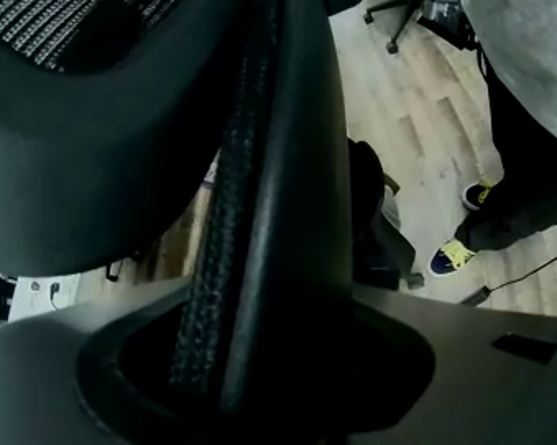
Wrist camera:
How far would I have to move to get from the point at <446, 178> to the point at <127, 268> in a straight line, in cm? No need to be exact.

218 centimetres

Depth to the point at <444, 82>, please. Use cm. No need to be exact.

95 centimetres

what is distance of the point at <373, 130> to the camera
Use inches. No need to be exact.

43 inches

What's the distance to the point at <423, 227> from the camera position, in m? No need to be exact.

0.91 metres

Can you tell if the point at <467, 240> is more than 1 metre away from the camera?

No

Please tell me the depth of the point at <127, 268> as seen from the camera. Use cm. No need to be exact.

187 centimetres

